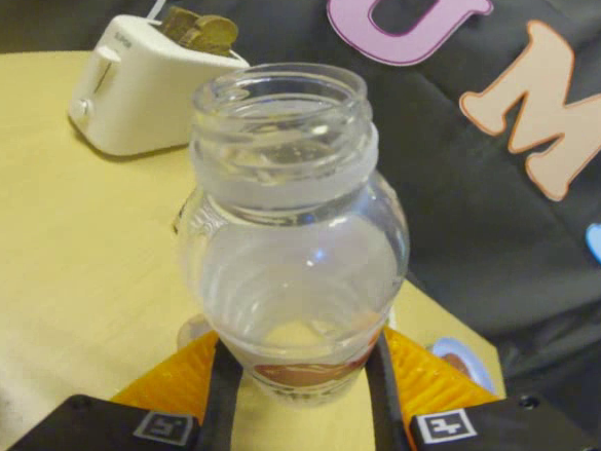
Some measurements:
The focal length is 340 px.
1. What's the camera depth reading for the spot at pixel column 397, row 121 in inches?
In this image, the depth of the spot at pixel column 397, row 121 is roughly 25.2 in.
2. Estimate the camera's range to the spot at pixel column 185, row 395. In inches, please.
In this image, the depth of the spot at pixel column 185, row 395 is roughly 3.5 in.
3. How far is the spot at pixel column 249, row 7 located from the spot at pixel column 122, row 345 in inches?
The spot at pixel column 249, row 7 and the spot at pixel column 122, row 345 sit about 31.9 in from each other.
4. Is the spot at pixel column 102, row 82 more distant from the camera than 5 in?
yep
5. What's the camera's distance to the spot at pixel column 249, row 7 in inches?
The camera is separated from the spot at pixel column 249, row 7 by 25.0 in.
